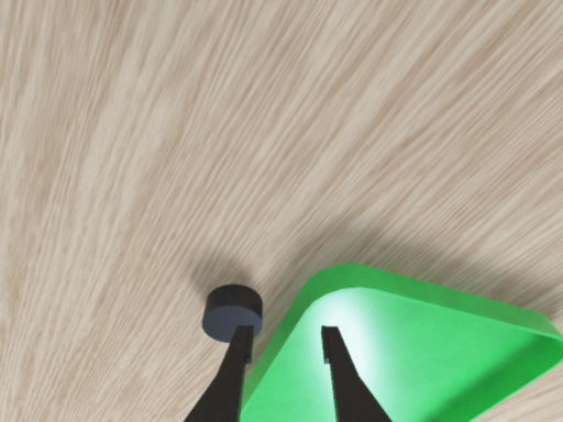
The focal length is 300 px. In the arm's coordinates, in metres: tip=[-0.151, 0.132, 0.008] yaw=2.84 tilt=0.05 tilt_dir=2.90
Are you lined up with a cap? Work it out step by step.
Cap: at (231, 311)
Spot straight below the gripper: (282, 240)
Offset right in the picture ≈ -0.033 m
Offset up in the picture ≈ -0.042 m
Picture right, in the arm's axes = (cos(yaw), sin(yaw)) = (cos(2.84), sin(2.84)) = (-0.955, 0.297)
Picture up, in the arm's axes = (-sin(yaw), cos(yaw)) = (-0.297, -0.955)
Move = offset right * picture right + offset up * picture up = -0.033 * (-0.955, 0.297) + (-0.042) * (-0.297, -0.955) = (0.044, 0.030) m
New position = tip + move = (-0.151, 0.132) + (0.044, 0.030) = (-0.107, 0.162) m
Length of the move = sqrt(0.044^2 + 0.030^2) = 0.053 m
Lined up (within 0.02 m)? 0.053 >= 0.02, so no
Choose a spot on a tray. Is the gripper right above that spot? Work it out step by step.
Tray: at (399, 350)
Spot straight below the gripper: (282, 240)
Offset right in the picture ≈ 0.097 m
Offset up in the picture ≈ -0.119 m
Picture right, in the arm's axes = (cos(yaw), sin(yaw)) = (cos(2.84), sin(2.84)) = (-0.955, 0.297)
Picture up, in the arm's axes = (-sin(yaw), cos(yaw)) = (-0.297, -0.955)
Move = offset right * picture right + offset up * picture up = 0.097 * (-0.955, 0.297) + (-0.119) * (-0.297, -0.955) = (-0.057, 0.142) m
New position = tip + move = (-0.151, 0.132) + (-0.057, 0.142) = (-0.208, 0.274) m
Length of the move = sqrt((-0.057)^2 + 0.142^2) = 0.153 m
Lined up (within 0.02 m)? 0.153 >= 0.02, so no
